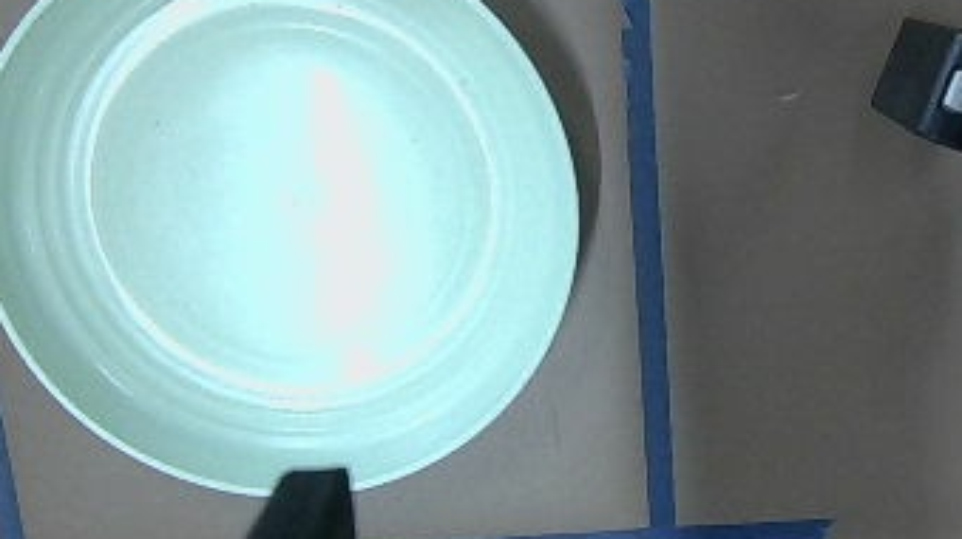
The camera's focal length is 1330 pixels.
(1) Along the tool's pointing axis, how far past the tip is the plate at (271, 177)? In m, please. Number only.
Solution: 0.29
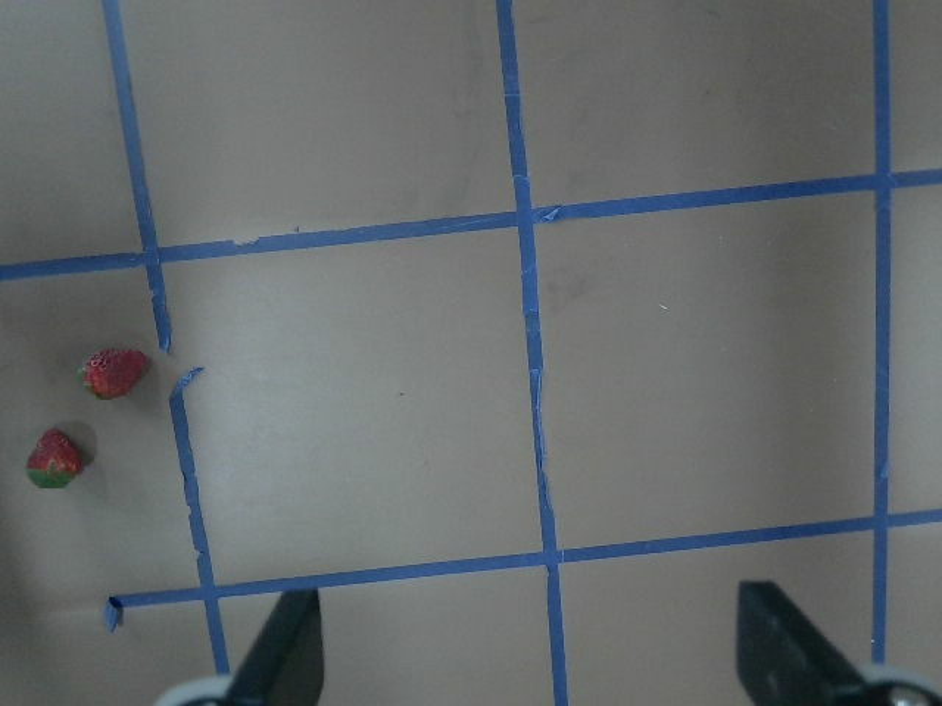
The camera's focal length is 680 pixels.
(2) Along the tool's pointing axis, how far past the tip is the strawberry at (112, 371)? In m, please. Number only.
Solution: 0.27
